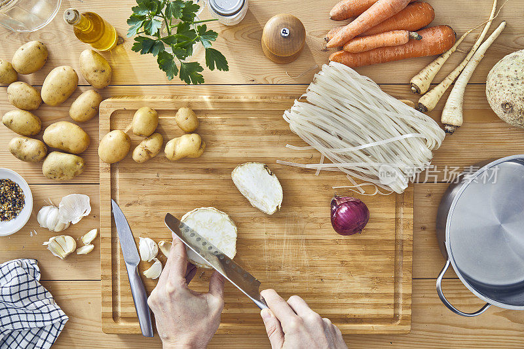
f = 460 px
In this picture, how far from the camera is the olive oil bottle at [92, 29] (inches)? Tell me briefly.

The depth of the olive oil bottle at [92, 29] is 25in.

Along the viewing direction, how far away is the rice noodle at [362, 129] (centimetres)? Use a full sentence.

The rice noodle at [362, 129] appears at a camera distance of 66cm.

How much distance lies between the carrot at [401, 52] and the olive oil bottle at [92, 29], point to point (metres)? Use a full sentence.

Measured point to point, the carrot at [401, 52] and the olive oil bottle at [92, 29] are 0.43m apart.

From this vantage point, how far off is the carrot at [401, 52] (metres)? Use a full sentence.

The z-distance from the camera to the carrot at [401, 52] is 0.66m.

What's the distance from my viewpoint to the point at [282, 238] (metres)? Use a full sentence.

In this image, the depth of the point at [282, 238] is roughly 0.67m.

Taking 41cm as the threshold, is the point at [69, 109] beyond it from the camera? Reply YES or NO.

YES

